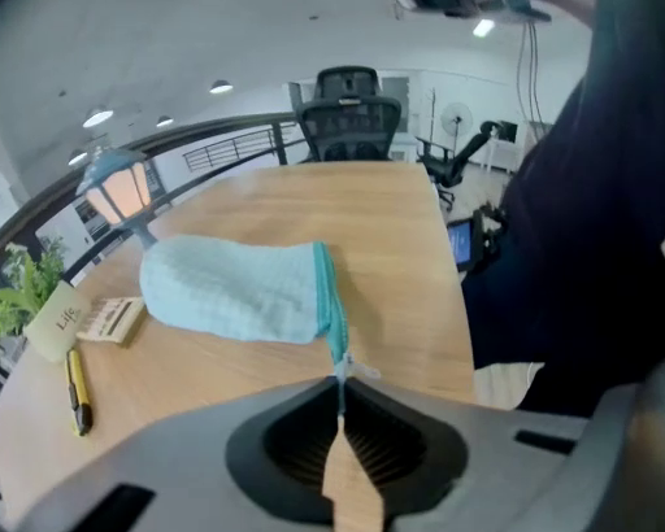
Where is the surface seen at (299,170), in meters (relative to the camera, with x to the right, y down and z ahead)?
(-0.119, -0.341, 0.665)

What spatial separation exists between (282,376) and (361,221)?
0.25m

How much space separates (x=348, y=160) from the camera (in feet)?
3.54

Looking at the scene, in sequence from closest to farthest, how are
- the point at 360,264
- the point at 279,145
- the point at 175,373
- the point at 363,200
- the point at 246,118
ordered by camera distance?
the point at 175,373, the point at 360,264, the point at 363,200, the point at 246,118, the point at 279,145

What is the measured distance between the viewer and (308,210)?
0.37 metres

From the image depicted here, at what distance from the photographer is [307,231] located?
1.001ft

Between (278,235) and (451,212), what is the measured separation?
2.42 metres

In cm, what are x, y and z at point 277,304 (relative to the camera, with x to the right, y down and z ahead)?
(-5.3, 3.6, 18.1)

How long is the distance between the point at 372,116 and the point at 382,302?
109.1 cm

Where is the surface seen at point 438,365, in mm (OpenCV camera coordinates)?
(80, 75, 125)

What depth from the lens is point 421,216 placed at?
12.15 inches

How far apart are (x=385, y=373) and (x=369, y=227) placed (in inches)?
8.51

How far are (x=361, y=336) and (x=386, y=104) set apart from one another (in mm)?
1129

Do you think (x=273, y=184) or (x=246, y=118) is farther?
(x=246, y=118)

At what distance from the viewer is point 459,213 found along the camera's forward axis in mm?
2070

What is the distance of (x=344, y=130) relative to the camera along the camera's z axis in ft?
3.10

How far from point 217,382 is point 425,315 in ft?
0.62

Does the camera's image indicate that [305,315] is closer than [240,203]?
Yes

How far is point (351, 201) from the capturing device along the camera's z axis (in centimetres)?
38.1

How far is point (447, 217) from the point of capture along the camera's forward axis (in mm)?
2012

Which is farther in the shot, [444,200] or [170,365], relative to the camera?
[444,200]

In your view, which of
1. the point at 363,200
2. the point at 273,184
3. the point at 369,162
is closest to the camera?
the point at 363,200

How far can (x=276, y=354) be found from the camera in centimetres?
14.8
